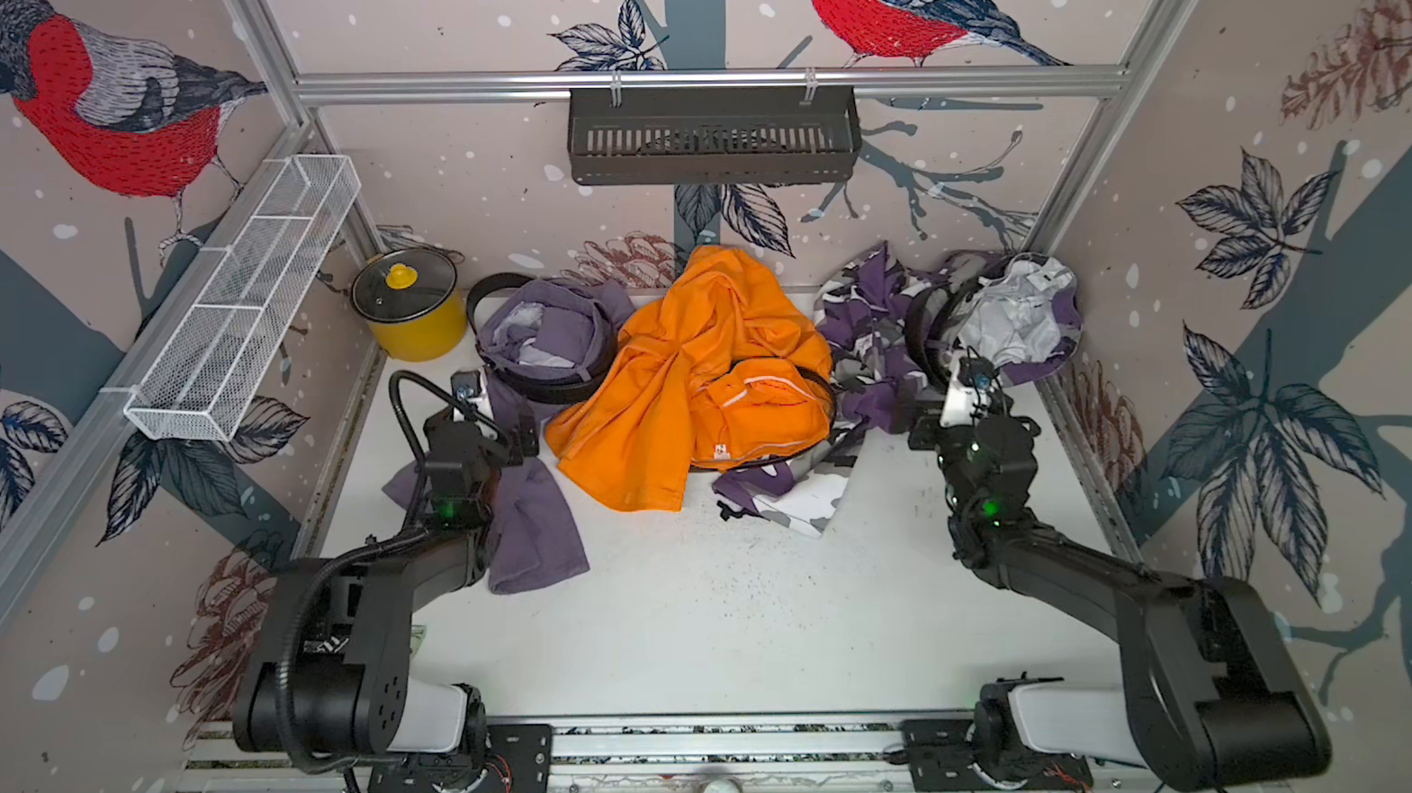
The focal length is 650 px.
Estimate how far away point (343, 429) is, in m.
1.101
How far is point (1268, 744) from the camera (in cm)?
41.9
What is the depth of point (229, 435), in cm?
66.7
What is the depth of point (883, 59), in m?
0.950
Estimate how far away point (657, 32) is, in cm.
93.0
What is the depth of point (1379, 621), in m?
0.617
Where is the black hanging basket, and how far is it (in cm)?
(642, 137), 108.2 cm
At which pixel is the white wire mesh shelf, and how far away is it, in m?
(236, 303), 0.791 m
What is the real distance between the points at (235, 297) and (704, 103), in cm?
66.5
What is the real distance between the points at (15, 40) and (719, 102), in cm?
75.3
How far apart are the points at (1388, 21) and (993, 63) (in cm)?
42.0
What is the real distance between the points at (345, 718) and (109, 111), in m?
0.656
